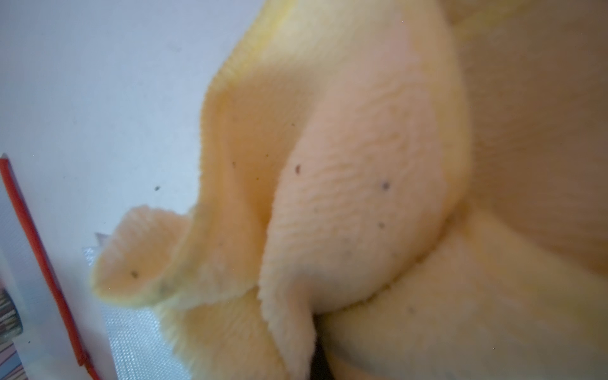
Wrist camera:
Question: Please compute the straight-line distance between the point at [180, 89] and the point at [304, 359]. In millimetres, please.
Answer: ~128 mm

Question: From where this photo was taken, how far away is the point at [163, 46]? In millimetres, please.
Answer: ~113 mm

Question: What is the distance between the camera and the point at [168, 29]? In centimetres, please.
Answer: ~10.9 cm

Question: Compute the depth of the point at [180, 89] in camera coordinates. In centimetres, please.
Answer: ~11.3 cm

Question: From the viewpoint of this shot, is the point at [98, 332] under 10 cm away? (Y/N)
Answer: N

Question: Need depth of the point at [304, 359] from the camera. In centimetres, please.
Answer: ~6.9 cm

